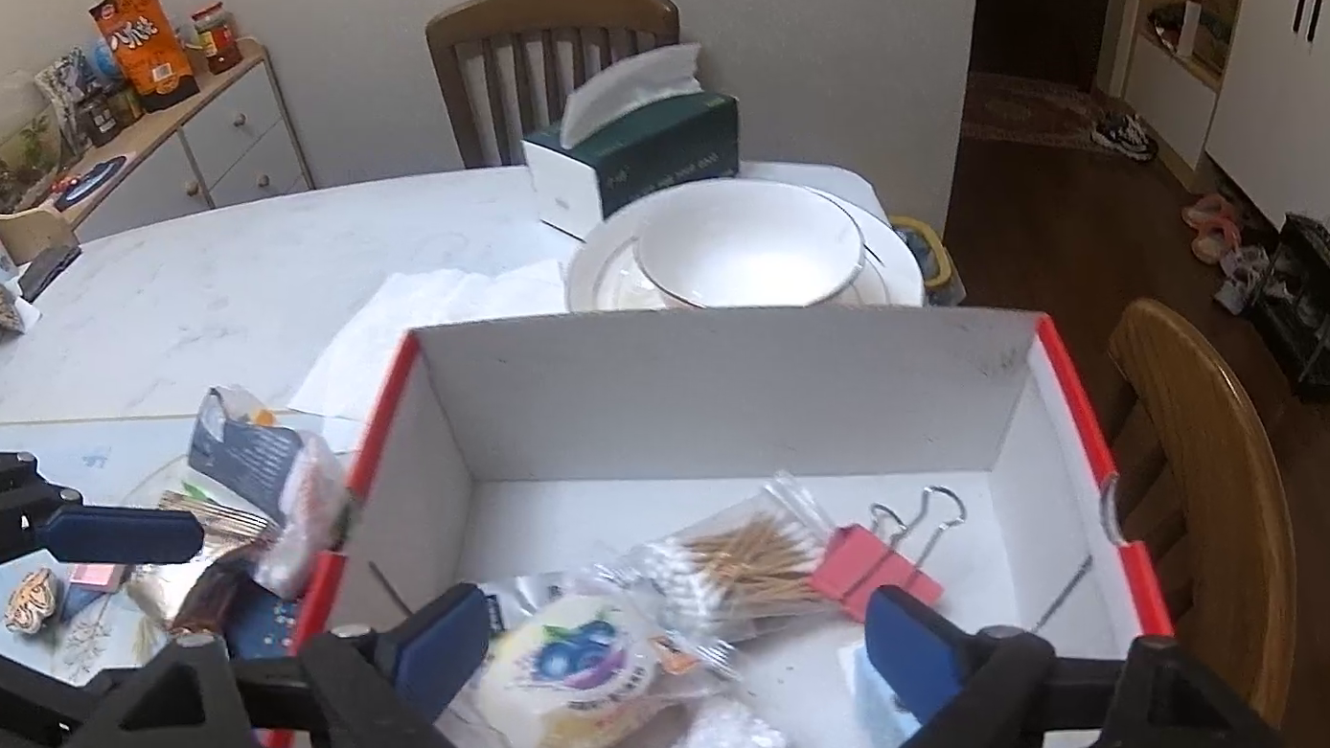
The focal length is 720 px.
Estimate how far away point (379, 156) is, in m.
1.258
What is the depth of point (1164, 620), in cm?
18.1
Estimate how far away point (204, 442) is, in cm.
32.9
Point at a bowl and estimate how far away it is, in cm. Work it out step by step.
Location: (720, 243)
Edge pixels: (633, 245), (862, 240)
Apparent size = √((862 - 633)² + (245 - 240)²) = 229 px
Actual size ≈ 11.7 cm
Depth = focal length · actual size / apparent size = 720 · 11.7 / 229 = 36.8 cm
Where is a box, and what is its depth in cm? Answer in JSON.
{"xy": [676, 140], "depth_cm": 48.9}
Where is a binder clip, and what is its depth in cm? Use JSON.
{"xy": [863, 559], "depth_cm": 29.0}
